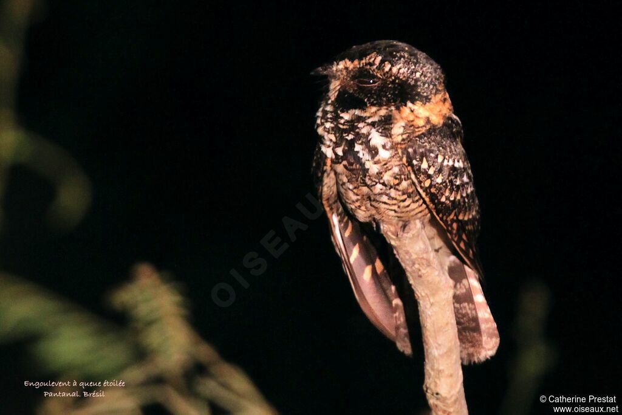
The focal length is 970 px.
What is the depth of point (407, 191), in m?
0.470
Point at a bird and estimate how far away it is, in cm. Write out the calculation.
Pixel: (399, 185)
Endpoints: (362, 45), (464, 361)
Size in pixels = sqrt((464 - 362)^2 + (361 - 45)^2) = 332 px
True size: about 16.2 cm
Depth = focal length * true size / size in pixels = 970 * 16.2 / 332 = 47.3 cm
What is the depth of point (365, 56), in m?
0.456
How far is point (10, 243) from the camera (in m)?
0.580
